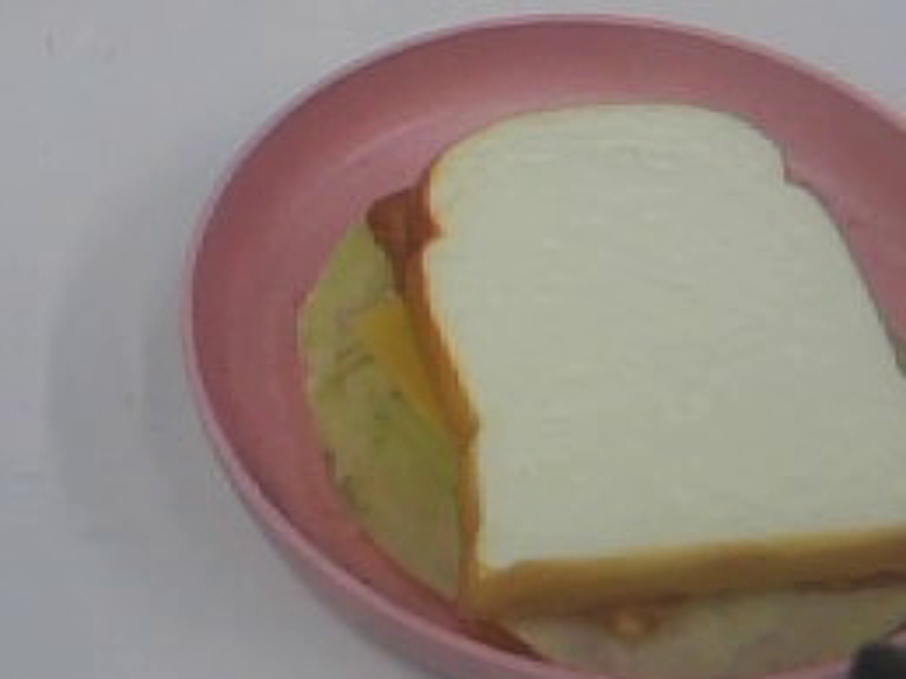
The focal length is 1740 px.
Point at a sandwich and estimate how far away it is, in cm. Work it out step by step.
Pixel: (617, 407)
Edge pixels: (467, 137), (759, 671)
Apparent size = √((759 − 467)² + (671 − 137)²) = 609 px
True size ≈ 14.2 cm
Distance = focal length × true size / apparent size = 1740 × 14.2 / 609 = 40.6 cm
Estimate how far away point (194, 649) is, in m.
0.40
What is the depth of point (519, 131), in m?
0.43
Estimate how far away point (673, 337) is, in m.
0.39
